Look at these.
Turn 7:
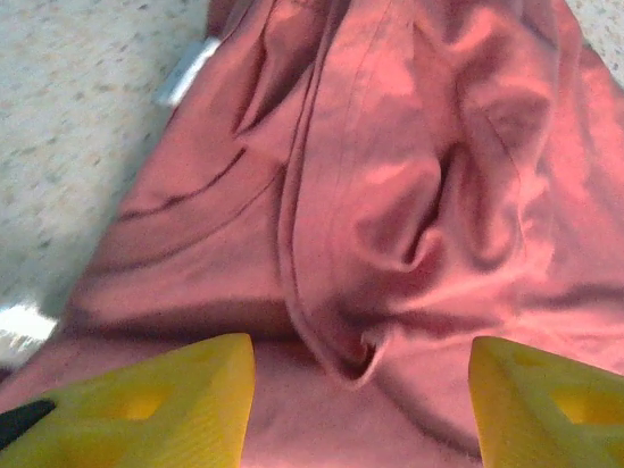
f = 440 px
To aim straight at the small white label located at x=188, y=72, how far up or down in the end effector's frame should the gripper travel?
up: 1.6 inches
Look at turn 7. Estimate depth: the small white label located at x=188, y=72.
6.1 inches
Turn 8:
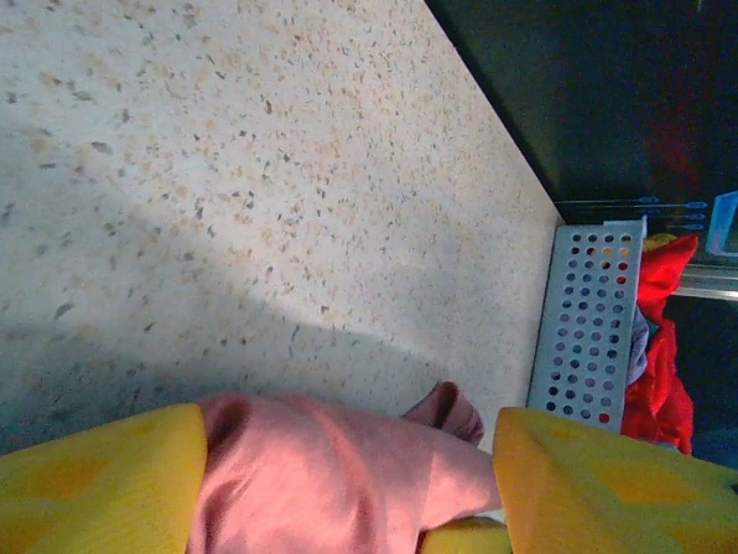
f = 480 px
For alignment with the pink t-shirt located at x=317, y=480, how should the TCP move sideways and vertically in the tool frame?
left: 0.3 inches, down: 1.7 inches
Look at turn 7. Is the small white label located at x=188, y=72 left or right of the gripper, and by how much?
left: 2.4 inches
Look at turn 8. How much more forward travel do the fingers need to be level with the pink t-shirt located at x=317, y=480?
0.9 inches
